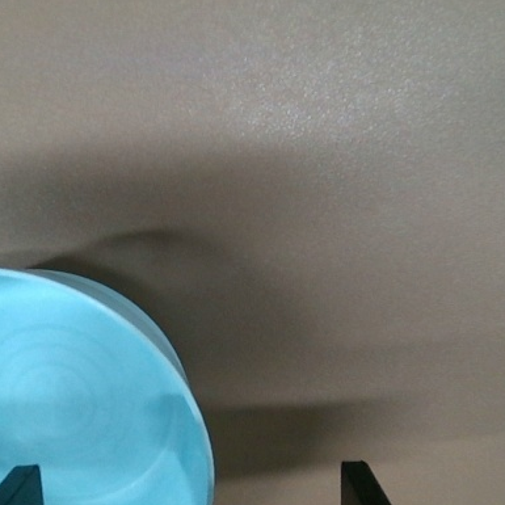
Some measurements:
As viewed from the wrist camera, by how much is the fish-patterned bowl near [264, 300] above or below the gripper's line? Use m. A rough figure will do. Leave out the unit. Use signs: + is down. Not in the image.
